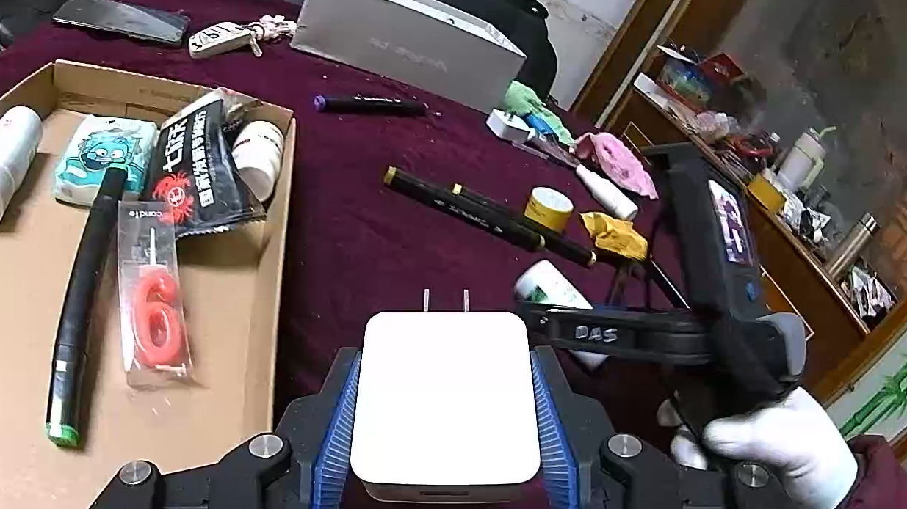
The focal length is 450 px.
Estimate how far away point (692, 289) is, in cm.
17.4
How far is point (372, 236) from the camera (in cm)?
29.8
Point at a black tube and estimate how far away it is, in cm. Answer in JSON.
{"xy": [84, 279], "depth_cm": 14.3}
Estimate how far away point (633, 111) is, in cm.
144.9
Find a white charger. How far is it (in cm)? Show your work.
Pixel: (444, 397)
Edges: (357, 398), (533, 398)
Size in the image = 533 - 357 = 176 px
Real size ≈ 4.0 cm
Depth = focal length × real size / size in the image = 450 × 4.0 / 176 = 10.2 cm
